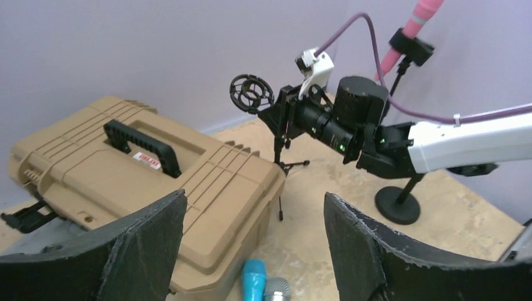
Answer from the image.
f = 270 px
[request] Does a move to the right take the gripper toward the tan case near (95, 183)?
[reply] no
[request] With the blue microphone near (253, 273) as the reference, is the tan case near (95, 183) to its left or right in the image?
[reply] left
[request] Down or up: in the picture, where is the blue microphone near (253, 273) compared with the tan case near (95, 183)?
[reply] down
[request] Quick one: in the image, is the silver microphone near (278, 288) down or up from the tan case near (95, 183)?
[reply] down
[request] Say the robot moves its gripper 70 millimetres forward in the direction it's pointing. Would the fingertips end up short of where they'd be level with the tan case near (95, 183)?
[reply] yes
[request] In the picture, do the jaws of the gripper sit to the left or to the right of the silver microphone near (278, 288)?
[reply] left
